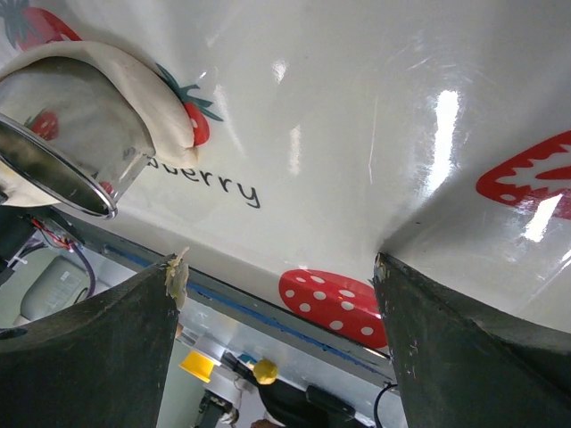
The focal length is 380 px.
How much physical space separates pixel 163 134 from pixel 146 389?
0.277 ft

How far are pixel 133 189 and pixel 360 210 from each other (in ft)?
0.489

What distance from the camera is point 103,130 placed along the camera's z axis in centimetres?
13.2

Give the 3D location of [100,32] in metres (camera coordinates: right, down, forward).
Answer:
(-0.058, -0.057, 0.118)

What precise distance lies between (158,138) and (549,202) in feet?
0.405

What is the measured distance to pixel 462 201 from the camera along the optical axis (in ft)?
0.339

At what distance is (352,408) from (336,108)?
58.1 cm

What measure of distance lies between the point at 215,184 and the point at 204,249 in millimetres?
96

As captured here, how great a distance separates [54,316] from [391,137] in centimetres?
9.1

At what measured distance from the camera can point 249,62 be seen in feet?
0.325

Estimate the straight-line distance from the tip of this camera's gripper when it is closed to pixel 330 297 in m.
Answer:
0.077

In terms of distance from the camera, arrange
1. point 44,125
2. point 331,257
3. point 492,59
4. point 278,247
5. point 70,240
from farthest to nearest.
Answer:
point 70,240 > point 278,247 > point 331,257 > point 44,125 > point 492,59

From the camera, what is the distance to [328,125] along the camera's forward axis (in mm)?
104

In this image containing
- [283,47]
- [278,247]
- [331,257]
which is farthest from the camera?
[278,247]

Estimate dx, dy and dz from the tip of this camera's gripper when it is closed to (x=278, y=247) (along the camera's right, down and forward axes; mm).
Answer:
(-1, -1, 45)

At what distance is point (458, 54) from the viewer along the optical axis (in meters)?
0.072

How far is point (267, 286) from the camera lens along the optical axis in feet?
0.842

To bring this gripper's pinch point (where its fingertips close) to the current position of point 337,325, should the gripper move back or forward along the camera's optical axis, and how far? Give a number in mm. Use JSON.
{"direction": "forward", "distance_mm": 71}

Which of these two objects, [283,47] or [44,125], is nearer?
[283,47]

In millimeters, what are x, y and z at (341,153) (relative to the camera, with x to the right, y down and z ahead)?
(16, -17, 111)

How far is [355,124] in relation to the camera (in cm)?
9.9

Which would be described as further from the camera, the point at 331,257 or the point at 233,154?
the point at 331,257

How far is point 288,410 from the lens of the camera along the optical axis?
0.844m

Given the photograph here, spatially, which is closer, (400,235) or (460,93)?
(460,93)

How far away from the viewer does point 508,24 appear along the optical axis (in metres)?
0.064

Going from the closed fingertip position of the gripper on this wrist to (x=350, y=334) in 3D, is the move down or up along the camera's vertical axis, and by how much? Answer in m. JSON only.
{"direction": "down", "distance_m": 0.052}

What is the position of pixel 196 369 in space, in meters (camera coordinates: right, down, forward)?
(-0.169, 0.296, 0.724)
